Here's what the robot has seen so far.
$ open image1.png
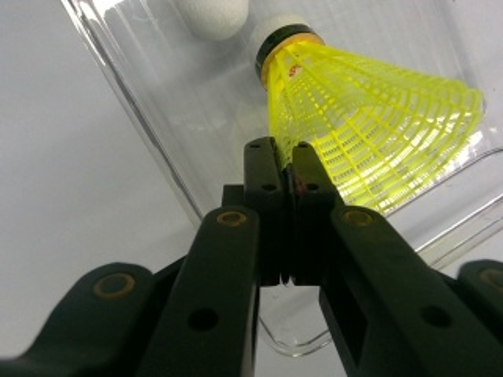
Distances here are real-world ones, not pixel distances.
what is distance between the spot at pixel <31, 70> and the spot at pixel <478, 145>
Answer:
217 millimeters.
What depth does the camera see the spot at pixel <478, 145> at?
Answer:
181 millimeters.
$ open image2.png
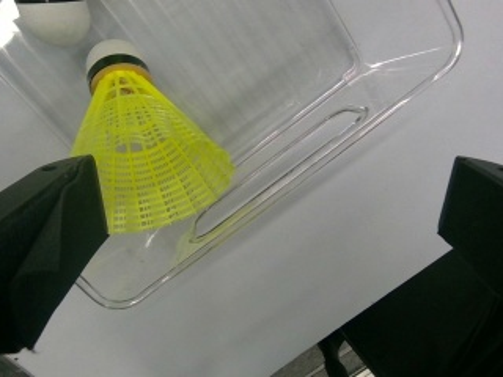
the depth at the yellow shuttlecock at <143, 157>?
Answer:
140 millimeters.
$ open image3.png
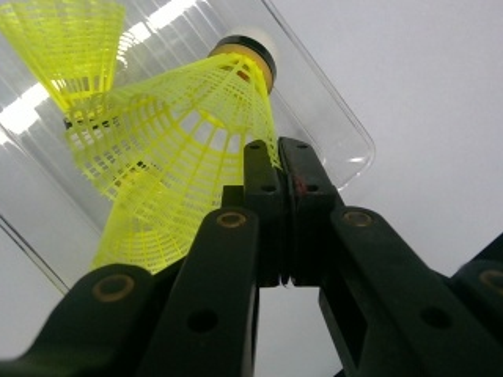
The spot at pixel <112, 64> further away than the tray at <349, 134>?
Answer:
No.
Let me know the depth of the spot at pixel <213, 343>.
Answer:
48 millimeters.
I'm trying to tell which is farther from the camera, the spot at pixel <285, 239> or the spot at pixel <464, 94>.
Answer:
The spot at pixel <464, 94>.
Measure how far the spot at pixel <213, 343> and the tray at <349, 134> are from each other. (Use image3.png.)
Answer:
217 millimeters.
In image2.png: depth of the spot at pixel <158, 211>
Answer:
150 millimeters.
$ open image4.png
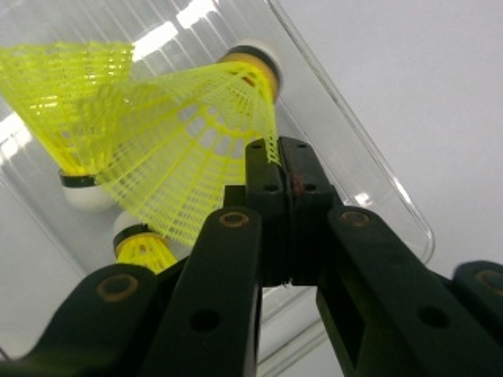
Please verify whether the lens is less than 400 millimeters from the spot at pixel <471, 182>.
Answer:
Yes.
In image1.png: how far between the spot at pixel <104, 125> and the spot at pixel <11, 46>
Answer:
45 millimeters.
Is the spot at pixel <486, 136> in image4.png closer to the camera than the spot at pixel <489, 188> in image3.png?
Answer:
Yes.
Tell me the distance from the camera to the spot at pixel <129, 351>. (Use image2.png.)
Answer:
216 millimeters.
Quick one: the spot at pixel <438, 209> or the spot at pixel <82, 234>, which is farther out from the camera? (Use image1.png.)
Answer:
The spot at pixel <438, 209>.
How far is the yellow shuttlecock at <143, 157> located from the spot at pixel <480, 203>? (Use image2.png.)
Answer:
117 millimeters.
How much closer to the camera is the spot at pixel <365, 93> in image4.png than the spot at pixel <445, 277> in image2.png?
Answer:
107 millimeters.
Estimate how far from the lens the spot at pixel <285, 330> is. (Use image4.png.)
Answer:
208 millimeters.
